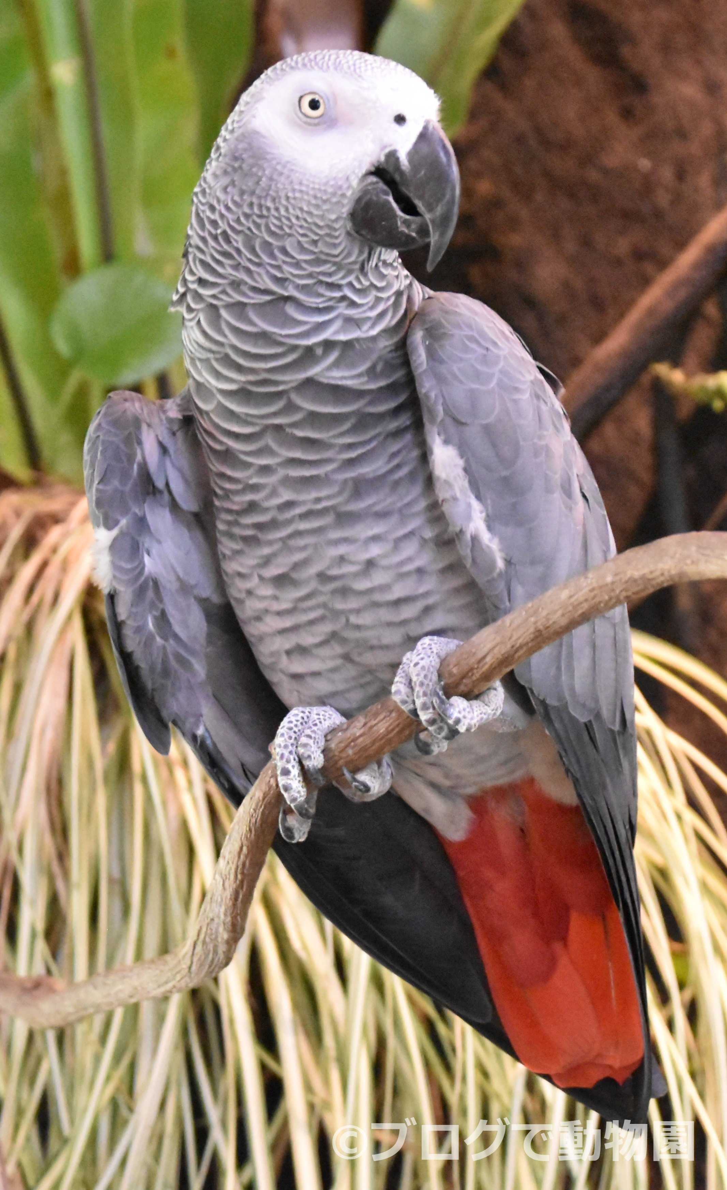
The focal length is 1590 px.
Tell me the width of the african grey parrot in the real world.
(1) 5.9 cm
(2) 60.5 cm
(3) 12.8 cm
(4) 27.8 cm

3

